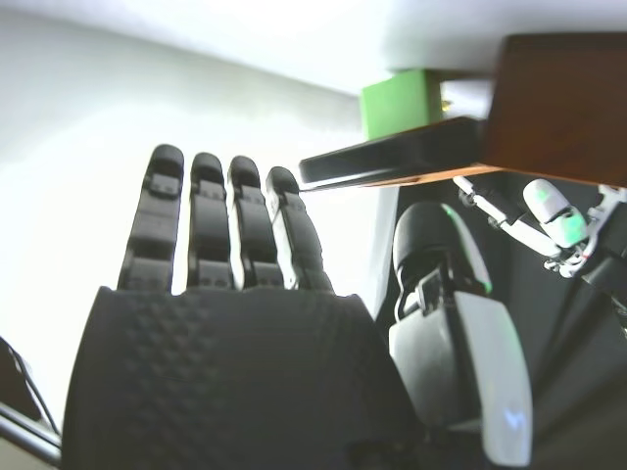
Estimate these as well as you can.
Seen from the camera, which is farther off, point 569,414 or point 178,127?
point 569,414
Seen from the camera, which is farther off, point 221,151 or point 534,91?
point 221,151
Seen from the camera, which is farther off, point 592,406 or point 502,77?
point 592,406
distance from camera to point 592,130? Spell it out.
sixteen centimetres
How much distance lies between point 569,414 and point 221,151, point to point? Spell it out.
one hundred five centimetres
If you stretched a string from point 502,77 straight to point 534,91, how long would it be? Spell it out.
two centimetres
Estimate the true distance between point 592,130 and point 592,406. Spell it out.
ninety-seven centimetres
